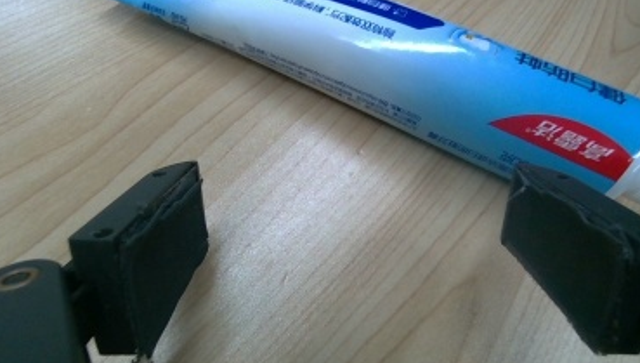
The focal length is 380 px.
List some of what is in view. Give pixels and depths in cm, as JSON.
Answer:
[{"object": "tube", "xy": [413, 75], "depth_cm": 11.5}]

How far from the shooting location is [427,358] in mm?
104

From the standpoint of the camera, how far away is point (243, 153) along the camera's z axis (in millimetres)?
128

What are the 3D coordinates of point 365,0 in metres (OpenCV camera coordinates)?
(0.015, -0.059, 0.124)

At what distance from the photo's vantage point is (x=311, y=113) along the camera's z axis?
0.454 feet

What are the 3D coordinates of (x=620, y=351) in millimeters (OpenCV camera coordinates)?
(57, 32, 68)

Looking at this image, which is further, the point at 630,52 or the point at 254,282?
the point at 630,52

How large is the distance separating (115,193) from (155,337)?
0.061 meters

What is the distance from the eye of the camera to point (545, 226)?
0.081m

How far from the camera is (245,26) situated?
5.07 inches

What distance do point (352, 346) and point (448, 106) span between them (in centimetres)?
7.6

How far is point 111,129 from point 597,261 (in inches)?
5.46

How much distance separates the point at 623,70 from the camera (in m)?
0.167

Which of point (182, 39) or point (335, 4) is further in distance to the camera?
point (182, 39)

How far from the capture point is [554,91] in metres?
0.105

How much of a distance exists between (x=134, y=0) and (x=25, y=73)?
0.046 metres

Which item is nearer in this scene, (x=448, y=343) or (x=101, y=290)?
(x=101, y=290)

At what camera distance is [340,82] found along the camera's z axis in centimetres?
12.5
